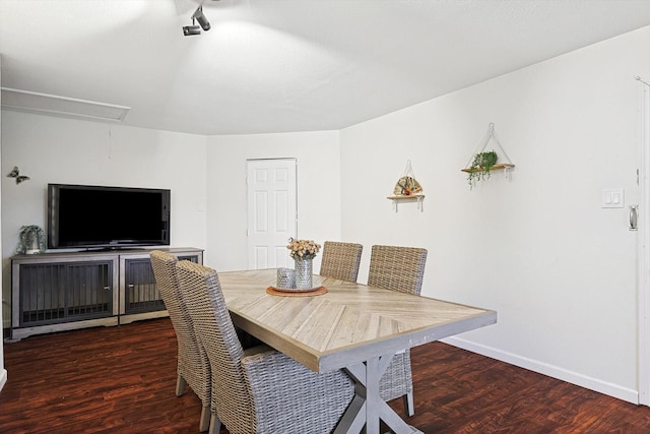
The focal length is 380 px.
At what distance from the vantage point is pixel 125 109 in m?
3.98

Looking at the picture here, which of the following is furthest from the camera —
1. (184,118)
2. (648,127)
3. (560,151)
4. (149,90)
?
(184,118)

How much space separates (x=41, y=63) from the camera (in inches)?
113

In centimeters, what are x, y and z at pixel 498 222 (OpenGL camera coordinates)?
(146, -4, -318)

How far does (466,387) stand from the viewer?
2.61 m

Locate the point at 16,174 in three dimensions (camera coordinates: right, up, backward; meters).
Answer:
(-3.24, 0.45, -3.98)

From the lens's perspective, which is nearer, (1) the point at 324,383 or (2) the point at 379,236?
(1) the point at 324,383

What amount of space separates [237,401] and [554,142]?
2.75 m

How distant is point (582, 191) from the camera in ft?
8.71

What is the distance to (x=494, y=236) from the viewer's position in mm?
3213

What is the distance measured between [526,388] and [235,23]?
10.0 ft

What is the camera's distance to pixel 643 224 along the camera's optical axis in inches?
93.3

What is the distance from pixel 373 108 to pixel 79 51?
267cm

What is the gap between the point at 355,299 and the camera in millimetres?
2086

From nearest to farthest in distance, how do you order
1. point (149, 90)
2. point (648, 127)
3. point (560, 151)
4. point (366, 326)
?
point (366, 326) < point (648, 127) < point (560, 151) < point (149, 90)

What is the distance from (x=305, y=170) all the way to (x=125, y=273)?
2.49 meters

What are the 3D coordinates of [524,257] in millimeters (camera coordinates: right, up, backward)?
(1578, -321, -2990)

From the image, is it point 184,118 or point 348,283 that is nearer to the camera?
point 348,283

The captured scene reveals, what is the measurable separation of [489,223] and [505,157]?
0.57 metres

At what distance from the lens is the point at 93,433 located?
206cm

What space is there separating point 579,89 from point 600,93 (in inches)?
5.5

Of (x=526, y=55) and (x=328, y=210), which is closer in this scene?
(x=526, y=55)

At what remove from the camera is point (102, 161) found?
4516mm
